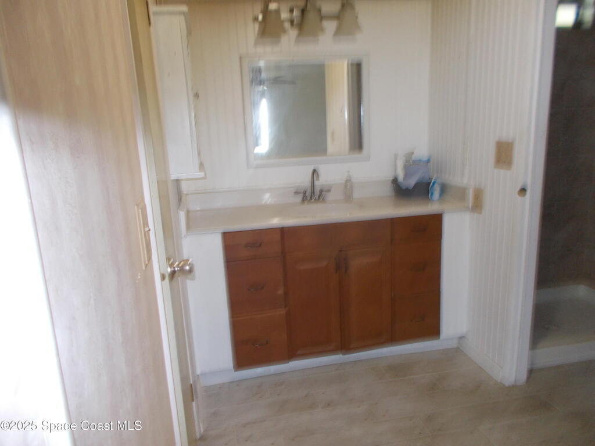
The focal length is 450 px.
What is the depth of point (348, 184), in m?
2.768
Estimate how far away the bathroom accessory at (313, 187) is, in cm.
270.3
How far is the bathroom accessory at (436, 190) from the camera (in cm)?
268.8
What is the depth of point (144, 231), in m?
0.806
